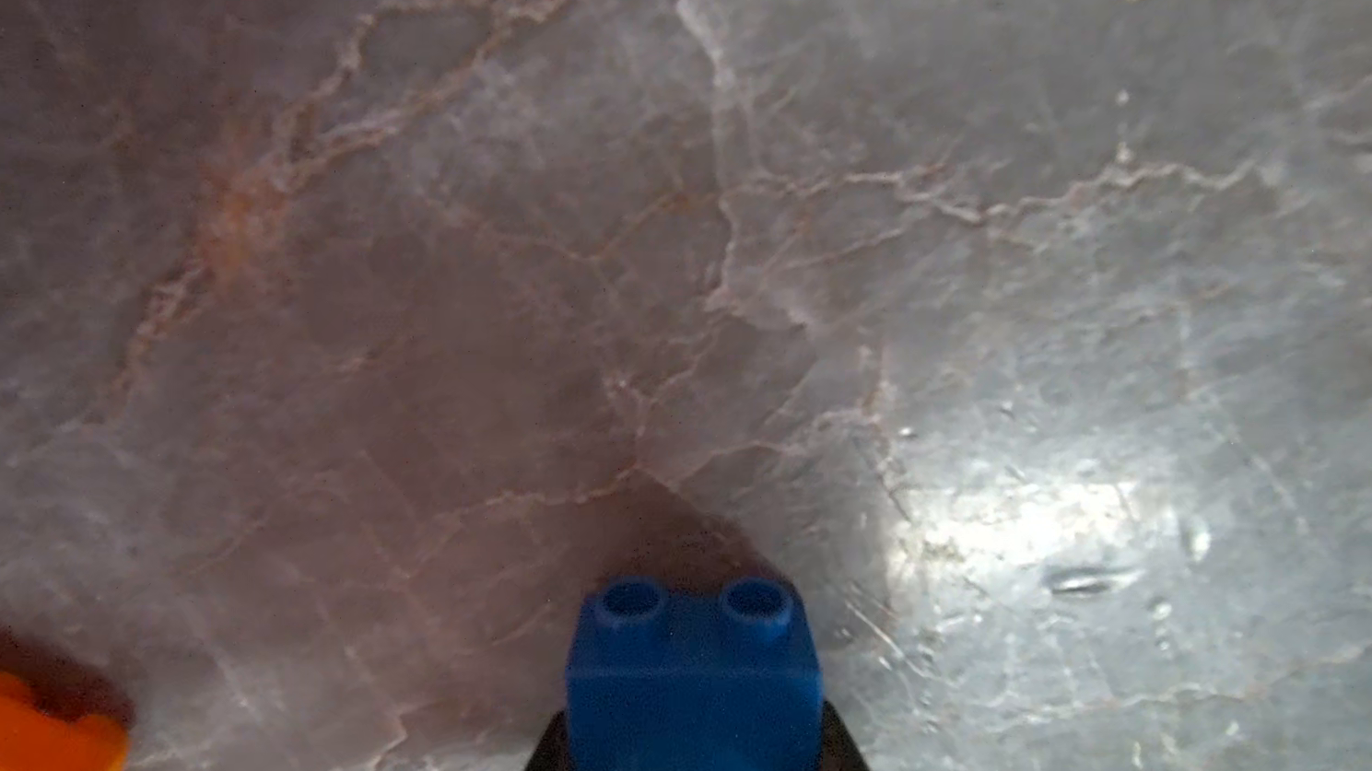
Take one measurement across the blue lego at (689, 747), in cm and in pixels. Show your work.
Real size ≈ 3.2 cm
Edge pixels: (570, 749), (818, 745)
Size in the image = √((818 − 570)² + (749 − 745)²) = 248 px
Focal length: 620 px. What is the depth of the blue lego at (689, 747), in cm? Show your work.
Depth = focal length × real size ÷ size in the image = 620 × 3.2 ÷ 248 = 8.0 cm
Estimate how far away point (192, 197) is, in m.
0.079
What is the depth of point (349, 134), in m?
0.076
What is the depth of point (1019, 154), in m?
0.073
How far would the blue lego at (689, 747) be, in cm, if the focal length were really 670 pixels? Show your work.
Depth = focal length × real size ÷ size in the image = 670 × 3.2 ÷ 248 = 8.6 cm
